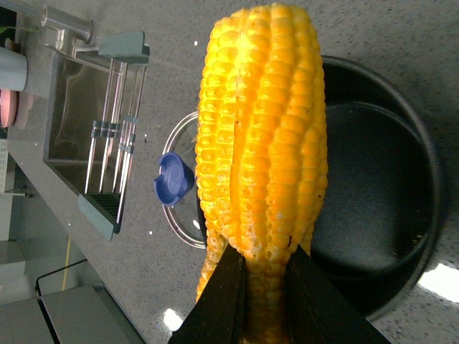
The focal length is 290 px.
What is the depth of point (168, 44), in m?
0.41
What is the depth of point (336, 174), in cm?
23.6
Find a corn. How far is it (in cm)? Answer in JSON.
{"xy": [262, 168], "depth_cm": 8.2}
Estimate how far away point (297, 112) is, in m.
0.08
